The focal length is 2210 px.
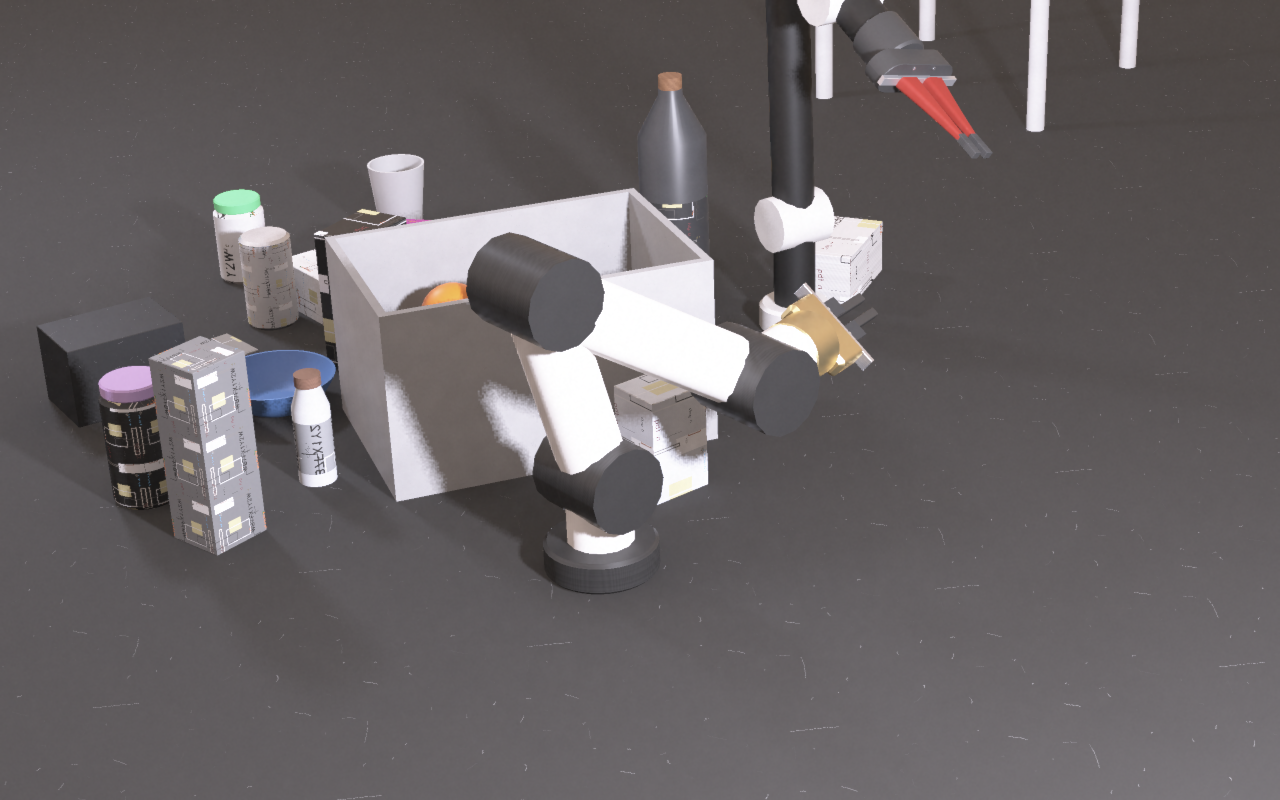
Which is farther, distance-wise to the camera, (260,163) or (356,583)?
(260,163)

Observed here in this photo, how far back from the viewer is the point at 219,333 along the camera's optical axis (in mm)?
2873

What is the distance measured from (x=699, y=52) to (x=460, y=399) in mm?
1695

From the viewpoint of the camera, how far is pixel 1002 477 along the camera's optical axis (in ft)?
7.952

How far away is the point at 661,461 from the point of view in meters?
2.378

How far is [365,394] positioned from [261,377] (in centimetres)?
26.3

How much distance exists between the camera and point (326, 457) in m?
2.457

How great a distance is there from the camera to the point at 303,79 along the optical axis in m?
3.895

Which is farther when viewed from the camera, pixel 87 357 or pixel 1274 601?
pixel 87 357

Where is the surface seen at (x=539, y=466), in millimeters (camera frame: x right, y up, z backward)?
(-101, -67, -2231)

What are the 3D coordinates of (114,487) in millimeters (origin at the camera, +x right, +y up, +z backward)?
(-578, -96, -2430)

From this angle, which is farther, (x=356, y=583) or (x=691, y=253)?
(x=691, y=253)

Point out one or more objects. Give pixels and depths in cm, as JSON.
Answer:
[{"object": "bottle", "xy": [312, 430], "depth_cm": 243.7}, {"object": "jar", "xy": [232, 225], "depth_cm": 298.3}]

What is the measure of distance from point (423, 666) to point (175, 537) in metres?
0.400

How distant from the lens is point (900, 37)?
96.02 inches

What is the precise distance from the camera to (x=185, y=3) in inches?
173.24

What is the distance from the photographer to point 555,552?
2.237 meters

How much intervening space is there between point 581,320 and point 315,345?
0.823 m
